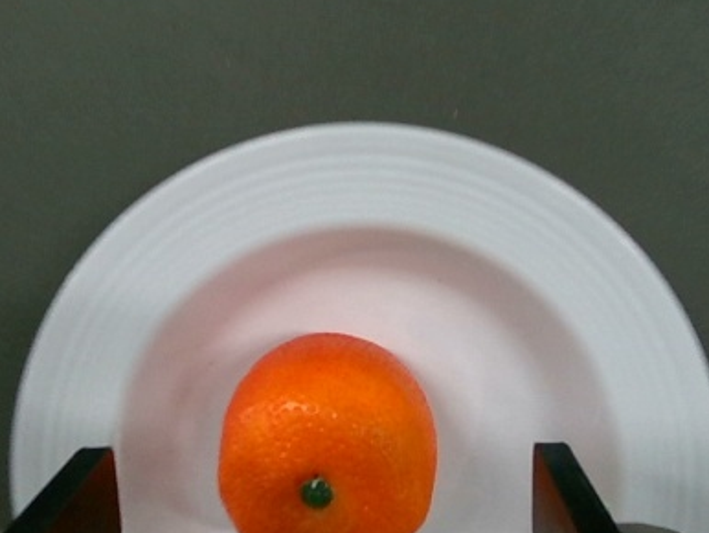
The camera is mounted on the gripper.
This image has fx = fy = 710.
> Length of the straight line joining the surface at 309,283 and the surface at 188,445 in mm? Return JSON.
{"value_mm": 71}
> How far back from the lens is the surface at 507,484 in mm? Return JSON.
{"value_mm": 245}
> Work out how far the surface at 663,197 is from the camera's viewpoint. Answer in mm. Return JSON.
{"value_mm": 240}
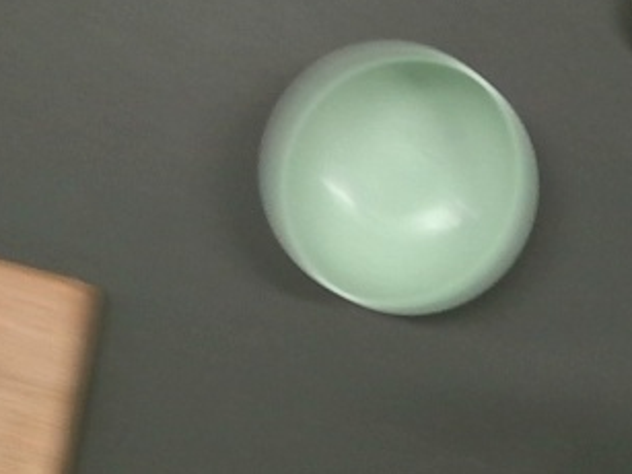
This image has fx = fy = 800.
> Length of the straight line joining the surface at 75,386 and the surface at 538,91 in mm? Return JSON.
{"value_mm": 328}
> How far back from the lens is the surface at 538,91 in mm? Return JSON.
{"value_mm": 460}
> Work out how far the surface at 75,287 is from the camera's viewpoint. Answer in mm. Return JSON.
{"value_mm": 485}
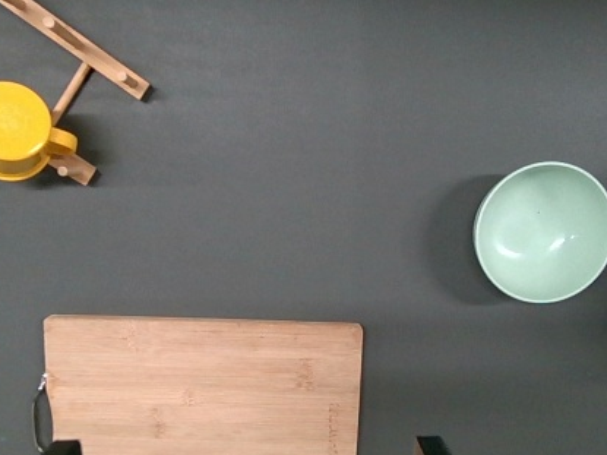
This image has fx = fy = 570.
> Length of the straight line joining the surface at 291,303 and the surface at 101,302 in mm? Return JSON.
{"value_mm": 200}
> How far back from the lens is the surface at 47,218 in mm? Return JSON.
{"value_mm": 578}
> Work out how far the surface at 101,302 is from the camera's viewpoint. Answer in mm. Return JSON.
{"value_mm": 587}
